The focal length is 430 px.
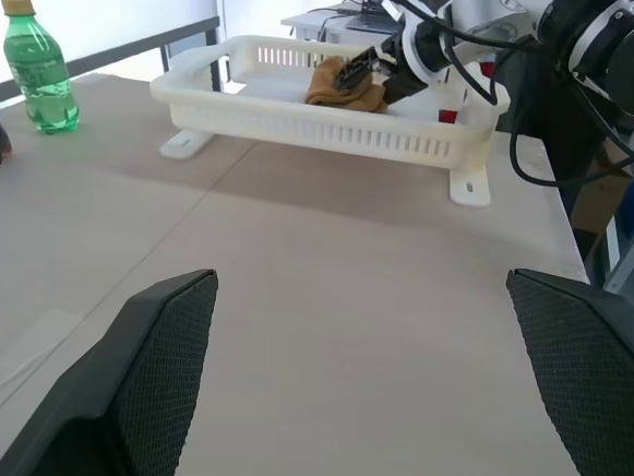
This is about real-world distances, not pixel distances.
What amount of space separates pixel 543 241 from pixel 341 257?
0.20 meters

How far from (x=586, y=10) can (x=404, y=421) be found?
320mm

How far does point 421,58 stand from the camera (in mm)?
431

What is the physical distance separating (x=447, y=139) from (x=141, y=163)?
1.141 feet

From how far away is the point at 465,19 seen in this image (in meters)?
0.39

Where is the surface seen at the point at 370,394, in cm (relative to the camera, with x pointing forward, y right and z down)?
(27.2, 3.4, 10.0)

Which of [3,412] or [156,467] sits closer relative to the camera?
[156,467]

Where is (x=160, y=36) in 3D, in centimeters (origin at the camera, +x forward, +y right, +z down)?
(110.8, -39.7, -51.3)

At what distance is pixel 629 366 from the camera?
6.2 cm

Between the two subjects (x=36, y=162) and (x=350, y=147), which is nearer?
(x=350, y=147)

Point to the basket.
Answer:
[334, 137]

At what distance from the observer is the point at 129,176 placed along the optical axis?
489mm

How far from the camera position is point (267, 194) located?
0.47 metres

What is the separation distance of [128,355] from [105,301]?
304mm

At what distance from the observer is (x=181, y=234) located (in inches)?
15.96

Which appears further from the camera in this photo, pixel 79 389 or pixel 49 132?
pixel 49 132

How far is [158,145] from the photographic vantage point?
21.67 inches

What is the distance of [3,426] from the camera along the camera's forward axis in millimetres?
252
